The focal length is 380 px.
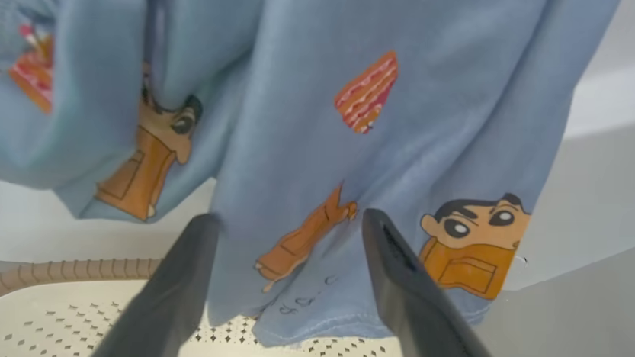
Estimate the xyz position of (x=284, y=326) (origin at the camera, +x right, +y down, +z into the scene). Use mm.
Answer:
(-15, 67, 169)

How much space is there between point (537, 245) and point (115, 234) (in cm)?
28.0

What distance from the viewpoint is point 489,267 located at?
13.6 centimetres

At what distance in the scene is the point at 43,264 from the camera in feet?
0.664

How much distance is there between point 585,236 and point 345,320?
0.623 feet

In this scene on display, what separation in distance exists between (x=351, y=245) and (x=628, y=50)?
4.72 inches

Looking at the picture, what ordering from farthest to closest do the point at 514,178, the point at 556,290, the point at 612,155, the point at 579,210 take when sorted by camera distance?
the point at 556,290, the point at 579,210, the point at 612,155, the point at 514,178

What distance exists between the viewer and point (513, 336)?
379 millimetres

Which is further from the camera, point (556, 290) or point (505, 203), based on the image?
point (556, 290)

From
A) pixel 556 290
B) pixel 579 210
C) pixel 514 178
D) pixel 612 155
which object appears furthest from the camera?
pixel 556 290

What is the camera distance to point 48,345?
245mm

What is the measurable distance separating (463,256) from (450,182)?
0.032 metres

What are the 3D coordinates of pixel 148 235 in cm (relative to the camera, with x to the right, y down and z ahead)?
(-10.2, 3.4, 21.9)

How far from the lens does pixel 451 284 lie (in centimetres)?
14.2

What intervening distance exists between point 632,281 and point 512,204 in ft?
1.510

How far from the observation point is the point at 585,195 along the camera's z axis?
0.201 metres

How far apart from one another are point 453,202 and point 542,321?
0.355 m

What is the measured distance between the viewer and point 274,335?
6.92 inches

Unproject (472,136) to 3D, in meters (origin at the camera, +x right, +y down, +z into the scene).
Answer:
(0.045, -0.012, 0.109)

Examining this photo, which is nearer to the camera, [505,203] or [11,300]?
[505,203]

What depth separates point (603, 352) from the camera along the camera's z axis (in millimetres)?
391

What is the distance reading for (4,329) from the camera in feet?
0.679
